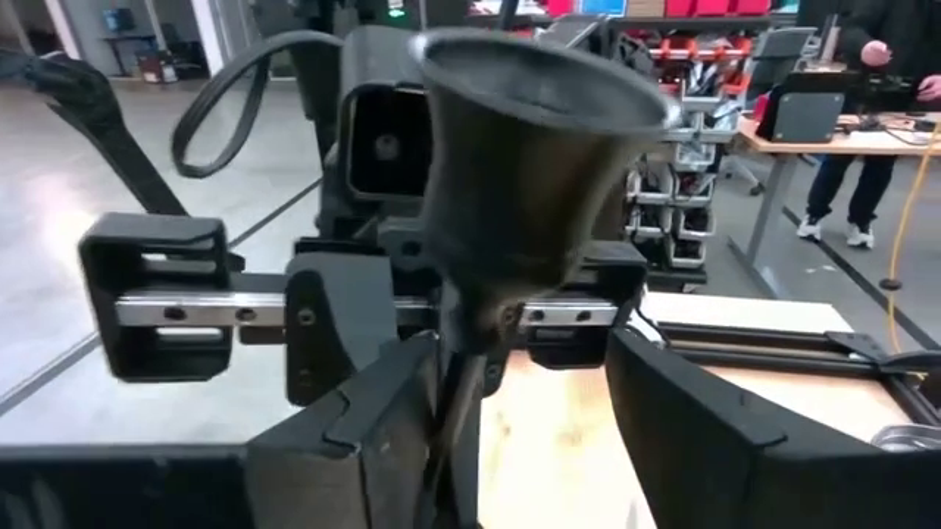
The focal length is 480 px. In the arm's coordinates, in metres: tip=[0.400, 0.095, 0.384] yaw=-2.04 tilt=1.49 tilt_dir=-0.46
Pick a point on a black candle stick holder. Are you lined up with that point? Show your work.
Black candle stick holder: at (524, 162)
Where the gripper would land if lowered straight down: (519, 349)
Error right in the picture: about -0.001 m
Error up in the picture: about -0.021 m, ignoring height (the point only appears above the landing spot because of the viewpoint)
Picture right, in the arm's axes = (cos(yaw), sin(yaw)) = (cos(-2.04), sin(-2.04)) = (-0.452, -0.892)
Picture up, in the arm's axes = (-sin(yaw), cos(yaw)) = (0.892, -0.452)
Move = error right * picture right + error up * picture up = -0.001 * (-0.452, -0.892) + (-0.021) * (0.892, -0.452) = (-0.018, 0.010) m
New position = tip + move = (0.400, 0.095) + (-0.018, 0.010) = (0.382, 0.105) m
Distance to move = sqrt((-0.018)^2 + 0.010^2) = 0.021 m
Lined up (within 0.02 m)? 0.021 >= 0.02, so no
